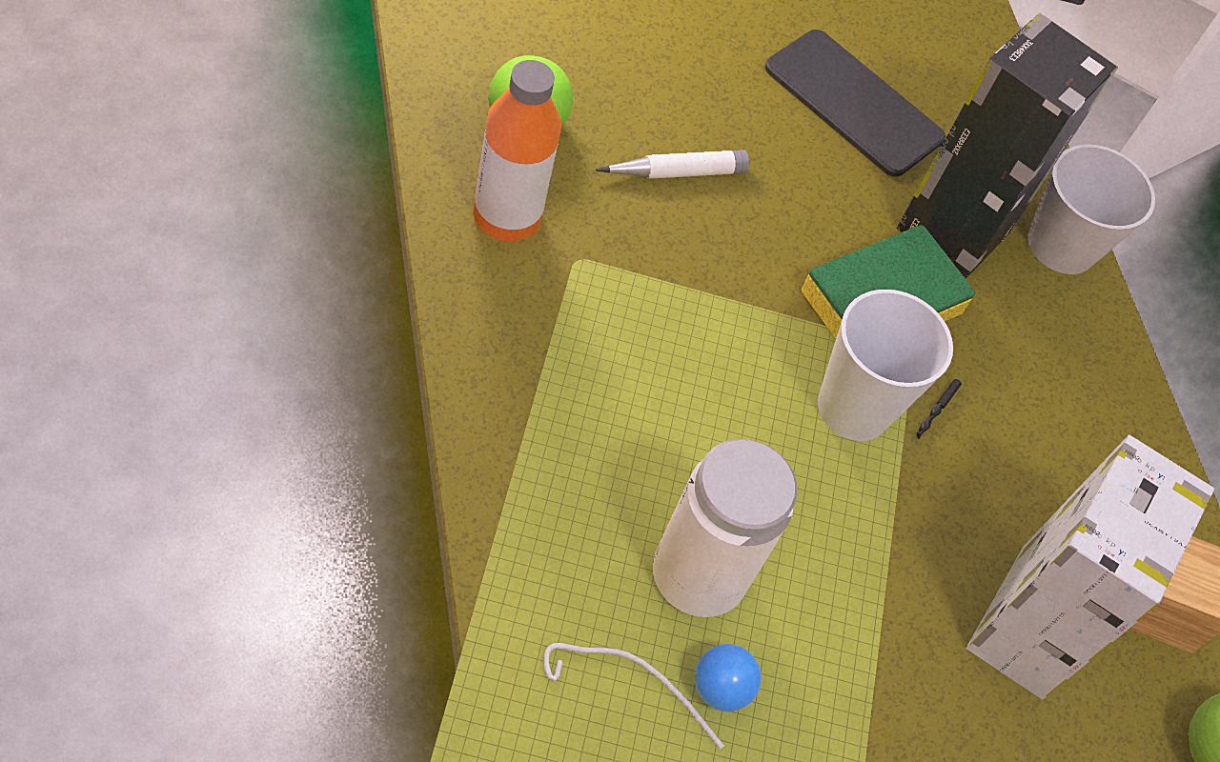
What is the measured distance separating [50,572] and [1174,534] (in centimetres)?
119.3

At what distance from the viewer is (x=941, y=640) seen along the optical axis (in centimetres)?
102.9

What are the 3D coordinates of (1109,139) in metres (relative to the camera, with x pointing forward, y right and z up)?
(2.252, 0.753, 0.364)

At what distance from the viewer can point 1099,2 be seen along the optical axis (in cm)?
240.2

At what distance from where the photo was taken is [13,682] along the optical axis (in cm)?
155.2

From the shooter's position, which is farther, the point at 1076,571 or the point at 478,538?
the point at 478,538

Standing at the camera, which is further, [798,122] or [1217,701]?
[798,122]

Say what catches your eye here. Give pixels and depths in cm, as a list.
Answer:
- cup (890, 351): 109.6 cm

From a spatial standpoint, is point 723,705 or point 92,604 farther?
point 92,604

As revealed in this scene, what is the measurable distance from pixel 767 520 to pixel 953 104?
0.561 metres

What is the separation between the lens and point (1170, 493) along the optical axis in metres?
0.921

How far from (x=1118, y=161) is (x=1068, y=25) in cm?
126.5

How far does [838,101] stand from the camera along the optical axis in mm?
1270

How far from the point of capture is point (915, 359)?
1080 mm

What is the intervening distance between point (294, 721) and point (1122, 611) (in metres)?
0.960

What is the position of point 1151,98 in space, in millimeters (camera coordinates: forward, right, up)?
(2315, 839, 437)

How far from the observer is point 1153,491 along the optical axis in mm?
919

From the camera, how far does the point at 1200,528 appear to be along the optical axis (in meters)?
1.115
